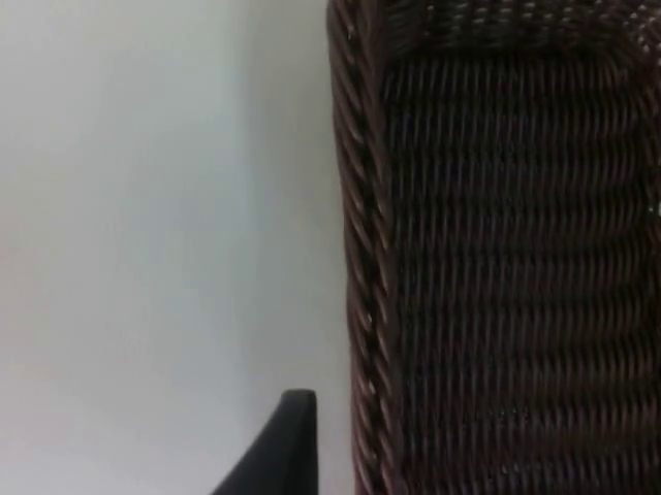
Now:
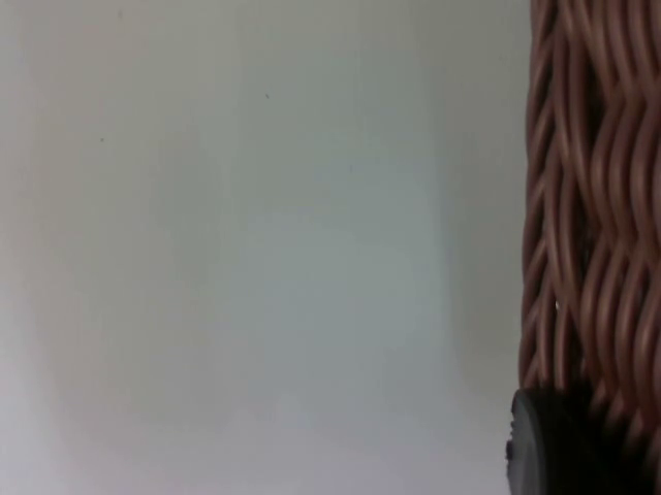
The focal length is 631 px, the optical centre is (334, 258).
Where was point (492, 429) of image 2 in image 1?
out of view
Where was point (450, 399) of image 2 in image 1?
out of view
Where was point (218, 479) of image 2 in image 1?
out of view
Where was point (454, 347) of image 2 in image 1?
out of view
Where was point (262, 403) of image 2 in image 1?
out of view
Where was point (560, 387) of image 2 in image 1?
on the gripper
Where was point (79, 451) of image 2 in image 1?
out of view
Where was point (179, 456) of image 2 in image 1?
out of view
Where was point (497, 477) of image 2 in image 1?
out of view
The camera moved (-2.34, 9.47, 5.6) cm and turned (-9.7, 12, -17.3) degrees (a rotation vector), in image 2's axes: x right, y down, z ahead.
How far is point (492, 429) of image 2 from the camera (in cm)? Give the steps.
Match in image 1: out of view, so can't triangulate
Depth ~ 30.2 cm
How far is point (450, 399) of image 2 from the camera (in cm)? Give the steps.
Match in image 1: out of view, so can't triangulate
Depth ~ 29.1 cm
